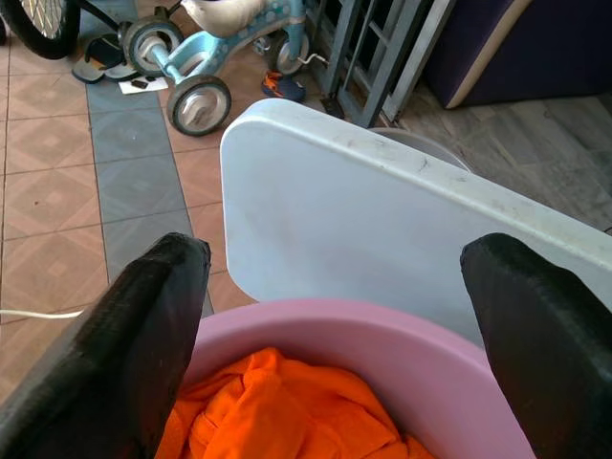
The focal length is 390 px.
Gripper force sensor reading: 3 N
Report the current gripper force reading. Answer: 3 N
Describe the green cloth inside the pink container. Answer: The cloth inside the pink container is orange, not green.
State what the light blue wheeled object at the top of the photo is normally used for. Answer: A child riding on it
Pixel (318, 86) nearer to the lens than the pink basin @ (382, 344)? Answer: no
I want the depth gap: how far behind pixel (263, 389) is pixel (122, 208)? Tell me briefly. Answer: Estimated 733 mm.
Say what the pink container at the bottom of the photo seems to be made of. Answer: Plastic
